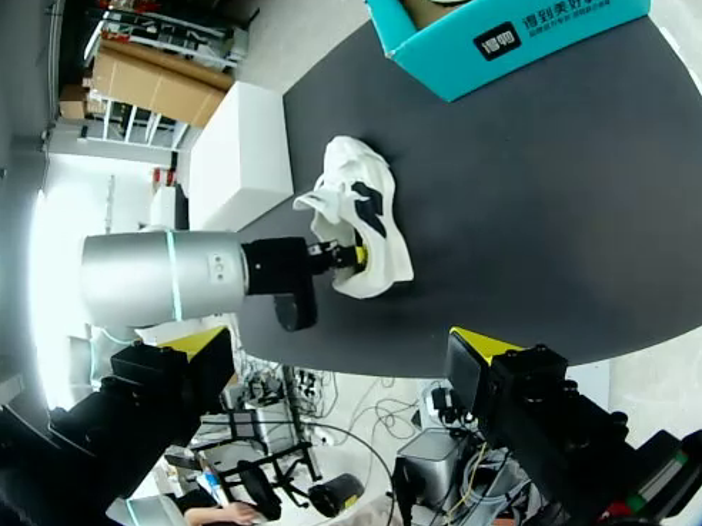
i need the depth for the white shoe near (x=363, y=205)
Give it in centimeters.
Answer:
44.6 cm
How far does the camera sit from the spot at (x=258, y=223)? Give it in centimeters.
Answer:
79.8 cm
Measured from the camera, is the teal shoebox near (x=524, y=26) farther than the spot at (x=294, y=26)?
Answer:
no
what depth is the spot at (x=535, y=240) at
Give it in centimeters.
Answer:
33.5 cm
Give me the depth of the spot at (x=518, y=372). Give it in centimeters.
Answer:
6.6 cm
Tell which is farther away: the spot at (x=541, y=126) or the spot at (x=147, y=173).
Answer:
the spot at (x=147, y=173)
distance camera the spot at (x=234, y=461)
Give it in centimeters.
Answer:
203.4 cm
